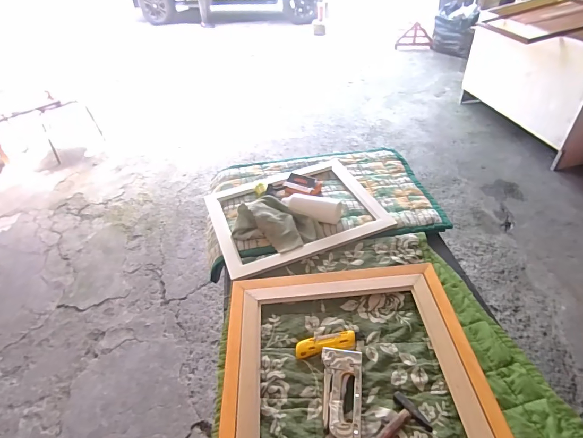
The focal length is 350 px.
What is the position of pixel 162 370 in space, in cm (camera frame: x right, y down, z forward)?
(-58.1, 67.9, 158.0)

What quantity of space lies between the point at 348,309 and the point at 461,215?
1.764 metres

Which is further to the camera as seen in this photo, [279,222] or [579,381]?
[579,381]

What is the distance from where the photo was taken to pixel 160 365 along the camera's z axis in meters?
1.596

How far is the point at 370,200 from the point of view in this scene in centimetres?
108.9

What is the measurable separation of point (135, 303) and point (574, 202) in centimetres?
272.1

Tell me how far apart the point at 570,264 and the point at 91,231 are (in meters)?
2.862

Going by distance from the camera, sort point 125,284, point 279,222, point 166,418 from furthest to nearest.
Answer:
1. point 125,284
2. point 166,418
3. point 279,222

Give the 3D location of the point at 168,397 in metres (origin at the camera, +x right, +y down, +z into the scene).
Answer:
(-0.520, 0.753, 1.486)

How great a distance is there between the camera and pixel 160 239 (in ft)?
7.349

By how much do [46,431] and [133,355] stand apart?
1.322ft

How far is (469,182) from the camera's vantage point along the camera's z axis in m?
2.485

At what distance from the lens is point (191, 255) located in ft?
6.953

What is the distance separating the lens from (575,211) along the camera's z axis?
7.142 ft

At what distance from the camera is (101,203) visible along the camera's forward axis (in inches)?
103.72

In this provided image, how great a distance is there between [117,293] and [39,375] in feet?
1.606

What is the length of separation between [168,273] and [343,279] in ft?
4.686

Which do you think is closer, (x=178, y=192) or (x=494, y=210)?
(x=494, y=210)

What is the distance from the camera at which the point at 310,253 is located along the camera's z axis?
3.074 feet

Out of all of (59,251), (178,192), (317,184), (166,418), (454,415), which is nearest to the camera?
(454,415)

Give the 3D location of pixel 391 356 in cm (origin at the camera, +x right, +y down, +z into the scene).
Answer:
(20.3, 28.0, 71.8)

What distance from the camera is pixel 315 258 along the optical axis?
3.053 ft

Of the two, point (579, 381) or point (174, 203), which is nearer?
point (579, 381)
